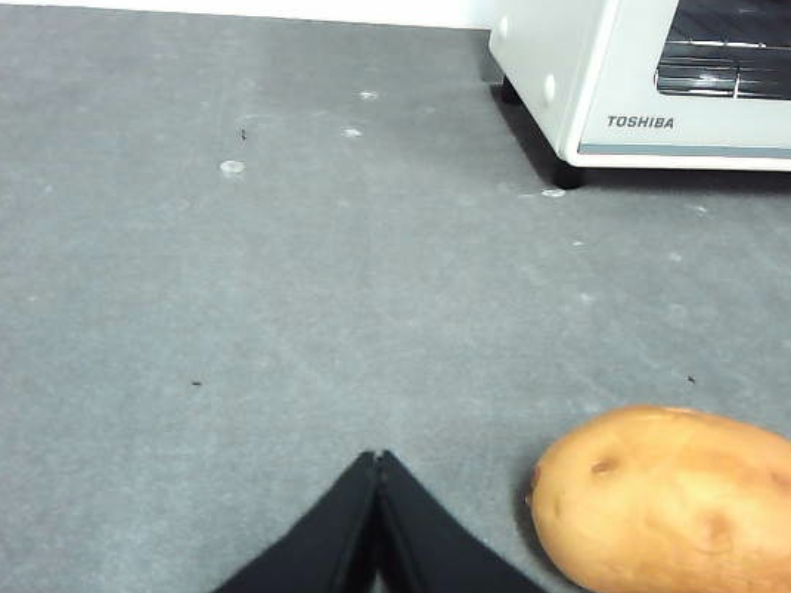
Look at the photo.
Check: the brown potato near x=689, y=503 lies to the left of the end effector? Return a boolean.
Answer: false
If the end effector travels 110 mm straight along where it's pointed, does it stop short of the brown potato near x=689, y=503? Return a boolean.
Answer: false
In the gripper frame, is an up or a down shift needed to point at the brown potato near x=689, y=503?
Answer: down
